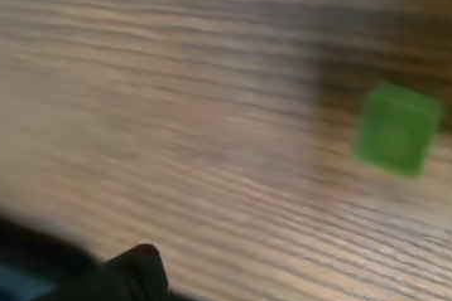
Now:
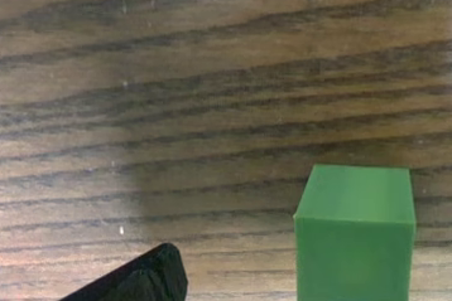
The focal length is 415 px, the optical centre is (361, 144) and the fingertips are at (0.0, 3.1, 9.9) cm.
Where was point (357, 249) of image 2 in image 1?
[396, 123]
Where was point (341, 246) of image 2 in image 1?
[387, 118]
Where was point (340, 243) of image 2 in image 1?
[387, 116]
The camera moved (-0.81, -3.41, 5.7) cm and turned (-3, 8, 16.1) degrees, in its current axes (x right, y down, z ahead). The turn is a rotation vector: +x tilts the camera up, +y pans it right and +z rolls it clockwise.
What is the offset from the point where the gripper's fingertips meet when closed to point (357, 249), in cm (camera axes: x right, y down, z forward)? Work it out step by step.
Match in image 1: (396, 123)
Lens distortion: small
Corrected for the turn = (396, 123) rotated by (3, -8, -16.1) degrees = (328, 101)
Shift in y = 101 - 249 = -148 px
Pixels from centre = 101 - 144 = -43 px
Depth = (focal length × move down - pixels from centre × move ahead) / shift = (415 × (-3.41) - (-43) × 5.7) / (-148) = (-1415.15 - (-245.1)) / (-148) = -1170.05 / (-148) = 7.9 cm
Right of the camera = (x - centre x) × depth / focal length = (357 - 361) × 7.9 / 415 = -0.1 cm
Down from the camera = (y - centre y) × depth / focal length = (249 - 144) × 7.9 / 415 = 2.0 cm
From the fingertips = (right, down, depth) - fingertips = (-0.1, 2.0, 7.9) - (0.0, 3.1, 9.9) = (-0.1, -1.1, -2.0) cm
Would closing now pinch that exact spot? no
